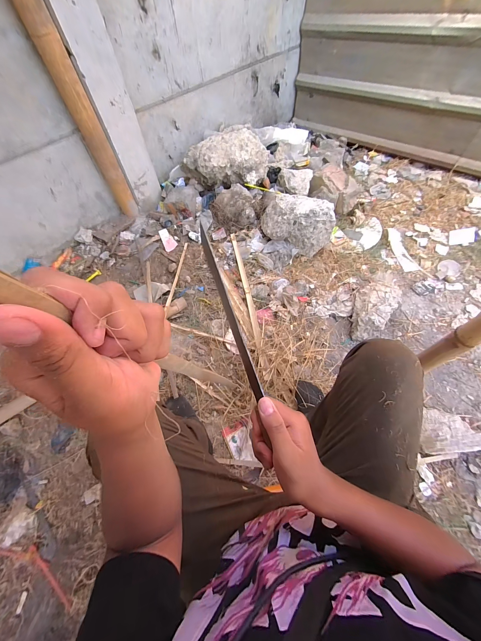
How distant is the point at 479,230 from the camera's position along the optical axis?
116.8cm

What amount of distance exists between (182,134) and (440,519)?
1.973m

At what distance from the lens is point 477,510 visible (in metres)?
0.649

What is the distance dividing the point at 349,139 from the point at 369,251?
98.5 cm

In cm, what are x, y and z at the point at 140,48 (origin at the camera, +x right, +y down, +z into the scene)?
(-42.9, -117.0, 100.0)

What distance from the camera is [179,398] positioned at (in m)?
0.805

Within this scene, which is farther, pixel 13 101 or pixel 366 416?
pixel 13 101

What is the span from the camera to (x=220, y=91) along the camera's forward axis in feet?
4.385

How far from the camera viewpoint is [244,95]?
4.736 feet

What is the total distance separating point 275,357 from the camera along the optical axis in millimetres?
860

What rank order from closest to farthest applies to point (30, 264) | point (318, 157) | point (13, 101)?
point (13, 101), point (30, 264), point (318, 157)

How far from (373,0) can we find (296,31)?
418mm

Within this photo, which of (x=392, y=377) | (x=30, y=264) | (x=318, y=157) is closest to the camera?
(x=392, y=377)

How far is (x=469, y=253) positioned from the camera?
111.4 cm

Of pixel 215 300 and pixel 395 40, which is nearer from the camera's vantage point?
pixel 215 300

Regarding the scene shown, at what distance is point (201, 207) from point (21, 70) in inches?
31.44

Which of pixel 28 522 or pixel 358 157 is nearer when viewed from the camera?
pixel 28 522

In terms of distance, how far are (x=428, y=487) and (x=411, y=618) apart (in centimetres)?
70.0

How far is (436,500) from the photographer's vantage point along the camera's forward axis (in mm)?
668

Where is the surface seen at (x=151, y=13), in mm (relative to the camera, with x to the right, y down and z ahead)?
(-366, -1263, 957)

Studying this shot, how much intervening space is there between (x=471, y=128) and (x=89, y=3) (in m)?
1.778

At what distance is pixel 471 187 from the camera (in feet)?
4.281

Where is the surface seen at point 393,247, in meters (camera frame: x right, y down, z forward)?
(0.769, -0.365, 1.167)
